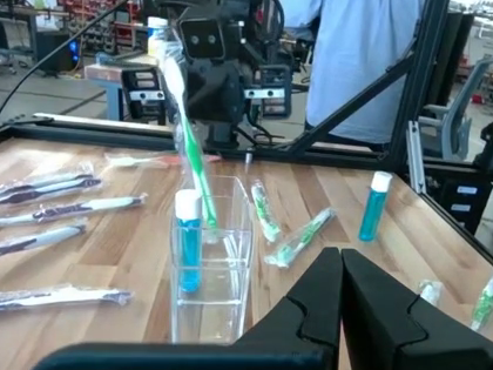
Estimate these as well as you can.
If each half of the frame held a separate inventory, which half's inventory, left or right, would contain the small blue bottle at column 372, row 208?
right

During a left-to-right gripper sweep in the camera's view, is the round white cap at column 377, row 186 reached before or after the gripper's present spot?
after

